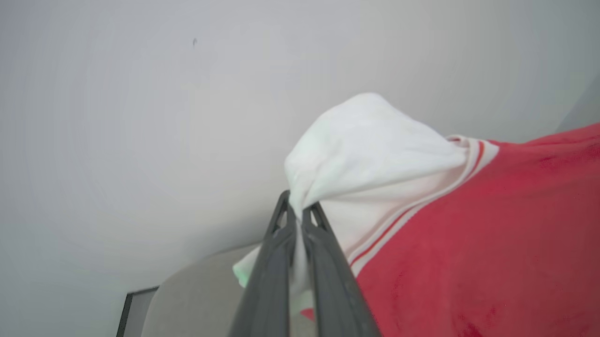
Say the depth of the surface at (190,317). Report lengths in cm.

Looks like 38 centimeters.

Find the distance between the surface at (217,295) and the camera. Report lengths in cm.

I'd say 40 centimeters.

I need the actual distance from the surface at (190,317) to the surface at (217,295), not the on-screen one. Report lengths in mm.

About 53 millimeters.

